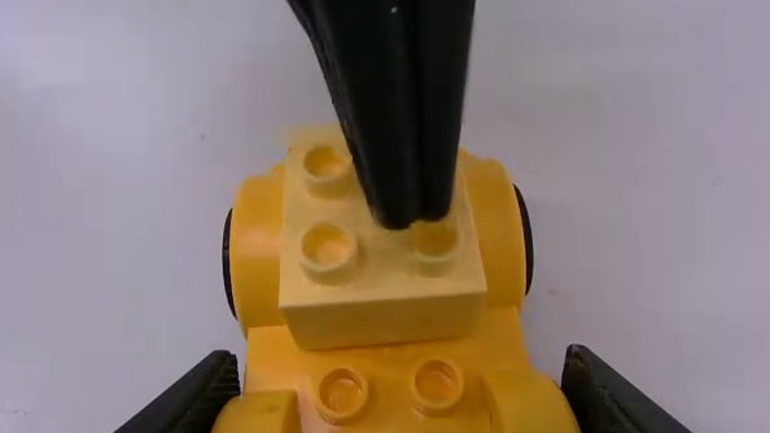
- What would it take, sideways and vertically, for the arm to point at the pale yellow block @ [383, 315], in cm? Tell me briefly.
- 0.3 centimeters left and 1.9 centimeters up should do it.
